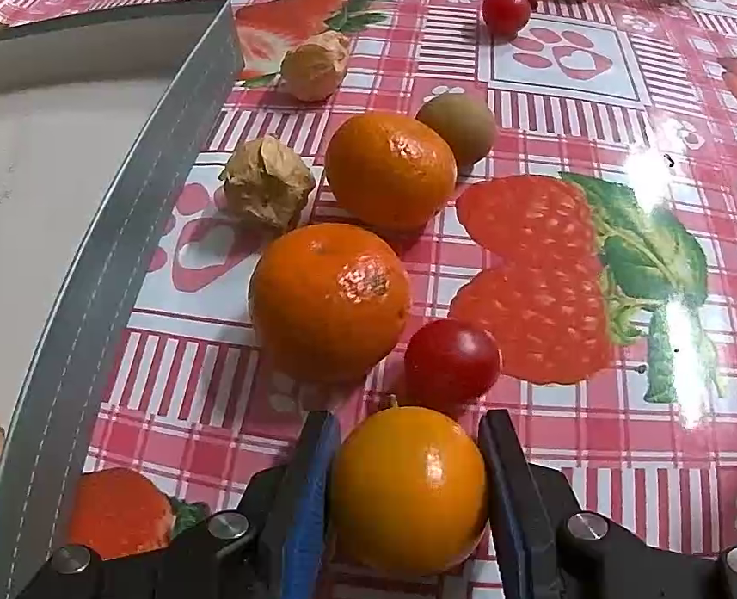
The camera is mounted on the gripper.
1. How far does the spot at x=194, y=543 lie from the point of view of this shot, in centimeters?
7.3
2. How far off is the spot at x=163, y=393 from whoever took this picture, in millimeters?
139
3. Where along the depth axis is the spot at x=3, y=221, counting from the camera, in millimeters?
173
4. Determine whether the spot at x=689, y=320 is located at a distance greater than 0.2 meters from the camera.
No
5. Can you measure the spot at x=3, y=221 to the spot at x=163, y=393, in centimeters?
11.0
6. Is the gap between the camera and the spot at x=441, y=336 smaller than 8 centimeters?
No
